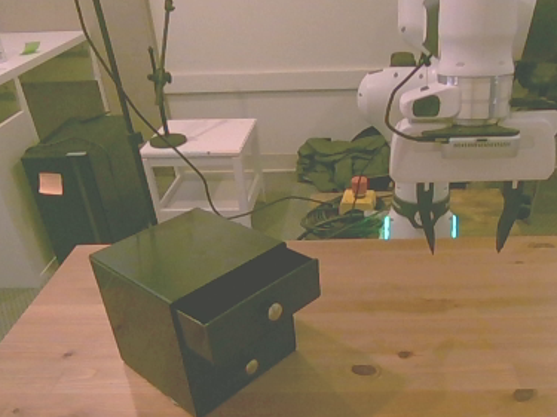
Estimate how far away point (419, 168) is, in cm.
70.2
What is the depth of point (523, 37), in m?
0.69
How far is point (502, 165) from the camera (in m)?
0.69
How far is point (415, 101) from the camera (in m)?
0.66
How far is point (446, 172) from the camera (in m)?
0.70
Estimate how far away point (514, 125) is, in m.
0.67
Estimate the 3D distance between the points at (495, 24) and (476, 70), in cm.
4.8
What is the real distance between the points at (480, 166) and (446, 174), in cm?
4.1
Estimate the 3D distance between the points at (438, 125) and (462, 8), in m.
0.12
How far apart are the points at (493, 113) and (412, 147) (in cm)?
10.0
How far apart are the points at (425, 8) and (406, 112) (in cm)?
12.8
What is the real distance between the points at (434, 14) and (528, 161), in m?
0.20
